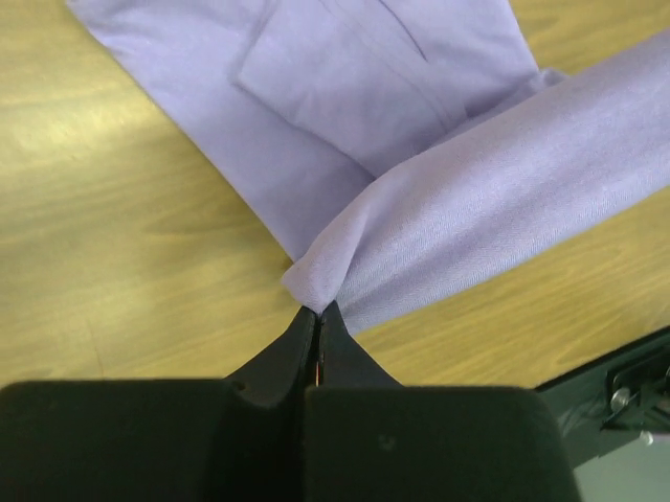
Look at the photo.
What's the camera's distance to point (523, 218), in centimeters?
About 16.3 centimeters

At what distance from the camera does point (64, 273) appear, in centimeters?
About 23.8 centimeters

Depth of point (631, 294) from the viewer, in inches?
About 16.4 inches

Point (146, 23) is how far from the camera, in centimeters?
About 21.7 centimeters

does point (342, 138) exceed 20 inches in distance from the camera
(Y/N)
N

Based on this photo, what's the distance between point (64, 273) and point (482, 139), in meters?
About 0.238 meters

